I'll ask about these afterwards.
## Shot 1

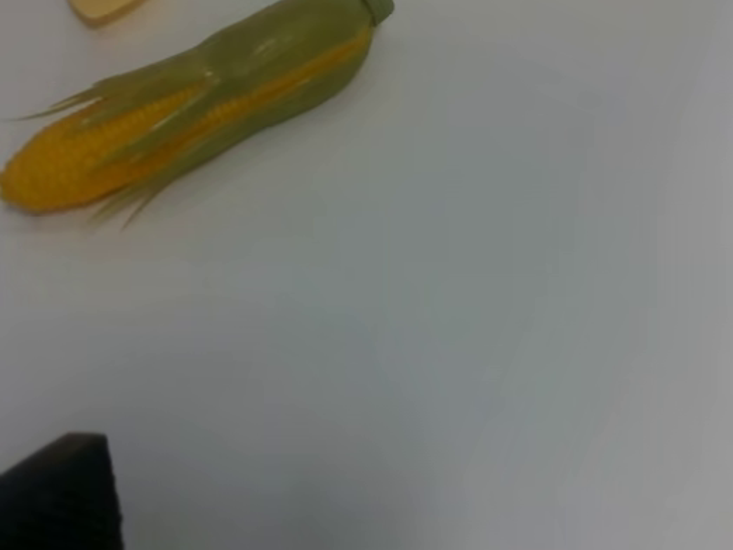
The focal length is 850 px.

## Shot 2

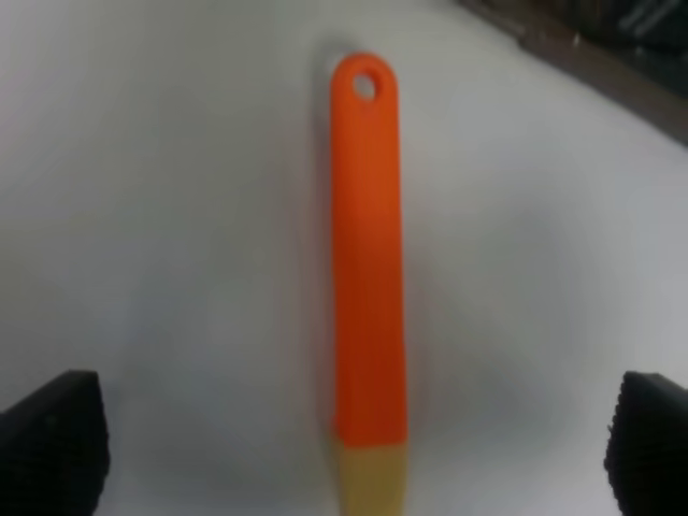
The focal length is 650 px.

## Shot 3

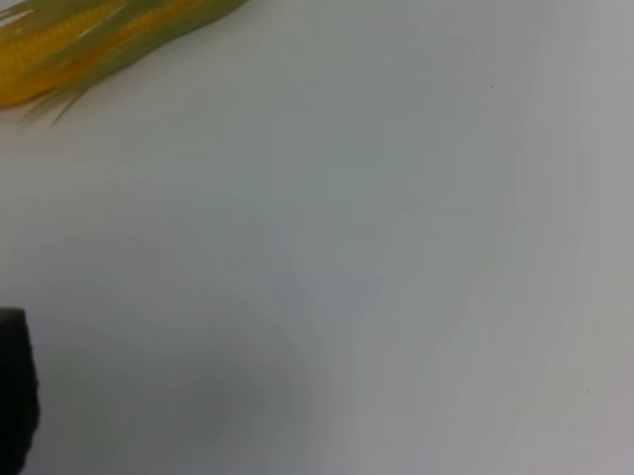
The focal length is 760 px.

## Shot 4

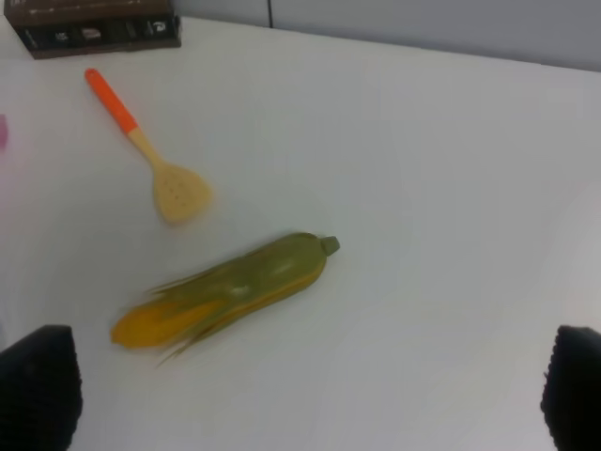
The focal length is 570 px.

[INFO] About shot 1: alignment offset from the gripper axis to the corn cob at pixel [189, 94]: Left by 11.4 cm / up by 0.1 cm
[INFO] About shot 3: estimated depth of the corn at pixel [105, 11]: 39.6 cm
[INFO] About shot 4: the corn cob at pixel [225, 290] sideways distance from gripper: Left by 5.6 cm
